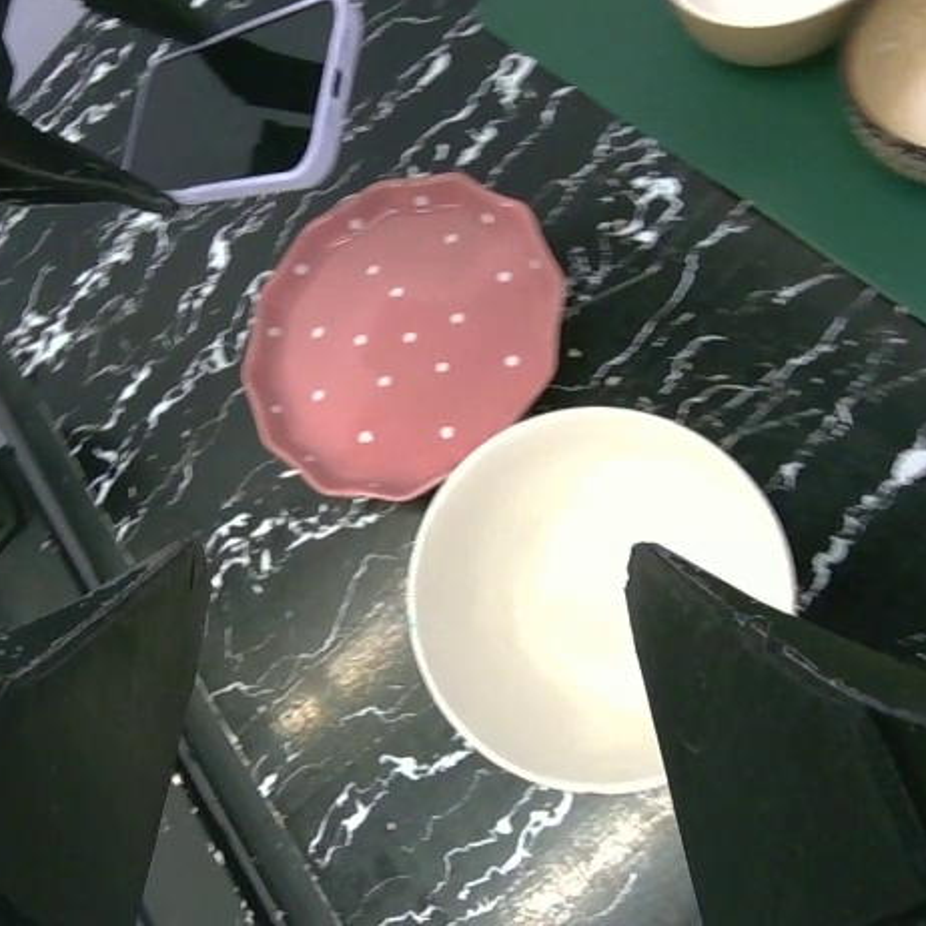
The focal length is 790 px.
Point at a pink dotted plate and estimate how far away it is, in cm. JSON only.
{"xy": [405, 339], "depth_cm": 45.5}
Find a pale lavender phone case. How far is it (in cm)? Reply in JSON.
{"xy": [347, 23], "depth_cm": 30.2}
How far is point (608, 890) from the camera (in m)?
0.35
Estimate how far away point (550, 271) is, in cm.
41.5
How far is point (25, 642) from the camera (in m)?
0.09
